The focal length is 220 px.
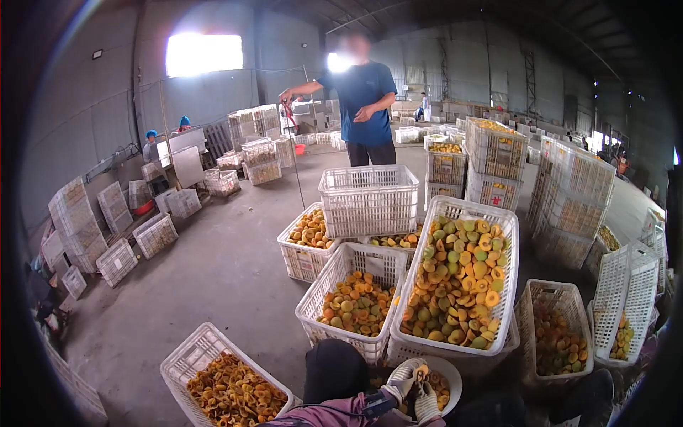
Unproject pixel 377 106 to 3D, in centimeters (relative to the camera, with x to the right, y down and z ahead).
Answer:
(16.3, -69.1, 121.7)

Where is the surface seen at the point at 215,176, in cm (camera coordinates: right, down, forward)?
(-219.8, -67.9, 299.9)

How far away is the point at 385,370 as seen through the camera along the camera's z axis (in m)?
0.778

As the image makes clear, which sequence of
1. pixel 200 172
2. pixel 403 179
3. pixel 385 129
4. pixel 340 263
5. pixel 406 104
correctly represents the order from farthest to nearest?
pixel 406 104 > pixel 200 172 > pixel 385 129 > pixel 403 179 > pixel 340 263

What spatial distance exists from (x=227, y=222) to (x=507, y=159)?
2557 millimetres

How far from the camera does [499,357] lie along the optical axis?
1.813 feet

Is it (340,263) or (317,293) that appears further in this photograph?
(340,263)

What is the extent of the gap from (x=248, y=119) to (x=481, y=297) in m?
4.675

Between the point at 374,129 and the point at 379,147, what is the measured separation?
14.3cm

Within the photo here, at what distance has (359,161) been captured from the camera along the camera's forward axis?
1.579 metres

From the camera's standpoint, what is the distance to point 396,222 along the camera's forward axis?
1155 millimetres

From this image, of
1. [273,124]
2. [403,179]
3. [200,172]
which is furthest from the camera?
[273,124]

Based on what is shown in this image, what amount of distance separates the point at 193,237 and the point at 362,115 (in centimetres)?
204.3

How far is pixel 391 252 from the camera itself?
1.071m

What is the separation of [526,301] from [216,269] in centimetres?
199.8

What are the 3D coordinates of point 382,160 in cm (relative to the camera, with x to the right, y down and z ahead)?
(22.4, -41.9, 152.3)

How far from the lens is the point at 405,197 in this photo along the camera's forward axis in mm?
1076

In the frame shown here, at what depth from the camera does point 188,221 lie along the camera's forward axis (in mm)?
2248

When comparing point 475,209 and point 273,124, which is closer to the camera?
point 475,209

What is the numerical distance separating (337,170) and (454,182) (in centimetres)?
102.7

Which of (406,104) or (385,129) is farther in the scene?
(406,104)

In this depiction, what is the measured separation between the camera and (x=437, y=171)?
1694 mm

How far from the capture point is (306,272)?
1272mm
